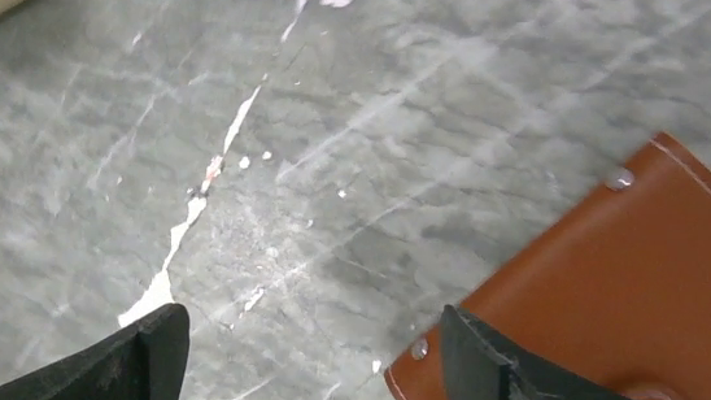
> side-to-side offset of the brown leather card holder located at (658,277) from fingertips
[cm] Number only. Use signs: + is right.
9.2
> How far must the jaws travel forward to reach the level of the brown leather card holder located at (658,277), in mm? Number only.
9
